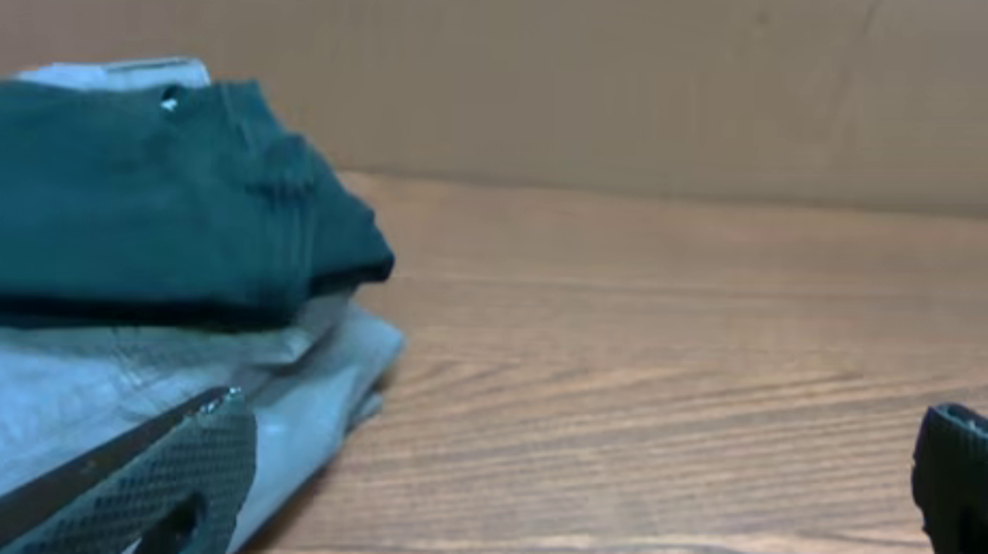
Should the TCP slide left or right to align with the cloth near 108,205? Answer in JSON.
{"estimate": "left"}
Question for the scene: gripper goes 100 millimetres ahead in its facing direction — is the cloth near 108,205 still beyond it? Answer in JSON.
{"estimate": true}
